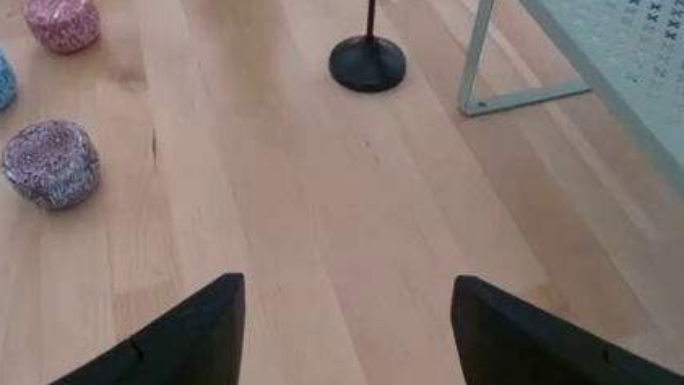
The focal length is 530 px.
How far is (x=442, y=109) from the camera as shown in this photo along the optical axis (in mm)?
452

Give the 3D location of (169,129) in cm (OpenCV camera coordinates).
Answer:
(-14.2, -5.2, 42.6)

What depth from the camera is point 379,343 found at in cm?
32.8

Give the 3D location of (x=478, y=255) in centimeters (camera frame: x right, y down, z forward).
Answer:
(9.3, 4.4, 36.9)

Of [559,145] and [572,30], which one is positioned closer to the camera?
[572,30]

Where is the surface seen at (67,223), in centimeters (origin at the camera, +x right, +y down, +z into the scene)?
(-20.0, 2.2, 36.9)

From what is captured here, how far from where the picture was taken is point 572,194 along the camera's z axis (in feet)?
1.328

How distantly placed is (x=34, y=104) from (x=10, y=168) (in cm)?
11.3

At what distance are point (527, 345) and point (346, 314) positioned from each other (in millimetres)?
268

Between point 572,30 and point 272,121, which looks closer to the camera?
point 572,30

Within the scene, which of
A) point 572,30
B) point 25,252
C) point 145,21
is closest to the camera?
point 572,30

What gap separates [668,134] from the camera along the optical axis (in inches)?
10.06

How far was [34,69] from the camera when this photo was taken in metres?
0.465

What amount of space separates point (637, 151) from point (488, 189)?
5.13 inches

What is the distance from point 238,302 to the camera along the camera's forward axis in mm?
96

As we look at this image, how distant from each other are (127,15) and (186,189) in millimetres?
234

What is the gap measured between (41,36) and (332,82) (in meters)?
0.265

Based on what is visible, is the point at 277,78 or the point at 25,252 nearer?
the point at 25,252

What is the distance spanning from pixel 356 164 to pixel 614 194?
194mm

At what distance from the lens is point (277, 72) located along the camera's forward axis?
473mm

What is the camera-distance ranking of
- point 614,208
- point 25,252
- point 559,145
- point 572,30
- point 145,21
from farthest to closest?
1. point 145,21
2. point 559,145
3. point 614,208
4. point 25,252
5. point 572,30

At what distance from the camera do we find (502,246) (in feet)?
1.229

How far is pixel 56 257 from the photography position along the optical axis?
1.154 feet
